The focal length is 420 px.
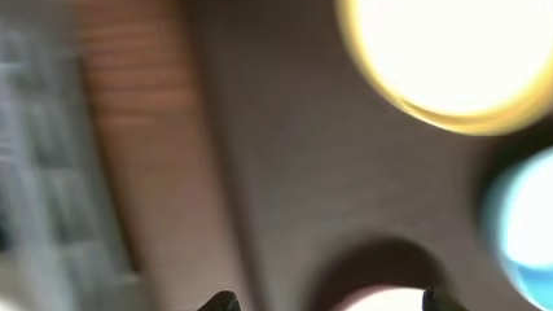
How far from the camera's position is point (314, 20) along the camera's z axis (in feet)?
1.003

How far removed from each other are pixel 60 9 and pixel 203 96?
0.103 metres

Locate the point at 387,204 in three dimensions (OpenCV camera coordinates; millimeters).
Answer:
(84, 36, 308)

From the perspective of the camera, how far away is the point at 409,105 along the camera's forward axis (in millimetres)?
305

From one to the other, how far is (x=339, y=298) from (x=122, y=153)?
186mm

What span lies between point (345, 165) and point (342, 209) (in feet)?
0.107

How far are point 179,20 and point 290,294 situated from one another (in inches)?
8.27

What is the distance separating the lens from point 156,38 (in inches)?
11.89

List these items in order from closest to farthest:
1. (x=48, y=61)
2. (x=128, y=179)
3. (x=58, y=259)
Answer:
1. (x=58, y=259)
2. (x=48, y=61)
3. (x=128, y=179)

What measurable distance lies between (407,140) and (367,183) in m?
0.045

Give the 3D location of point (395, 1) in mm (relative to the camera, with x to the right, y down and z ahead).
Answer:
(89, -115, 307)

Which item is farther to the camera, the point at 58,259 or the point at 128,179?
the point at 128,179

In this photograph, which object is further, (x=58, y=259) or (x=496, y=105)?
(x=496, y=105)

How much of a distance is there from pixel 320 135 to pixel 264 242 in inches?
3.43

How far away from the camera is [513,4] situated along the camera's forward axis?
0.312 metres

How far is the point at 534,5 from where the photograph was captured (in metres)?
0.312

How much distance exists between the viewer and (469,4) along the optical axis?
1.020 ft

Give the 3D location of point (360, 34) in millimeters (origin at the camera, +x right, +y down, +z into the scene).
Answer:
(62, -88, 302)

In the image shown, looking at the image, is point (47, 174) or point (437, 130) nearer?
point (47, 174)

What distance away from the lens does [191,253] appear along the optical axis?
302 millimetres

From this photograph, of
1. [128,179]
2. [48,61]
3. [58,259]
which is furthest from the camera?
[128,179]

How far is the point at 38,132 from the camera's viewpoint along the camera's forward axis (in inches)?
8.67

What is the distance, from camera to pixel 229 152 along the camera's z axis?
30.2 cm
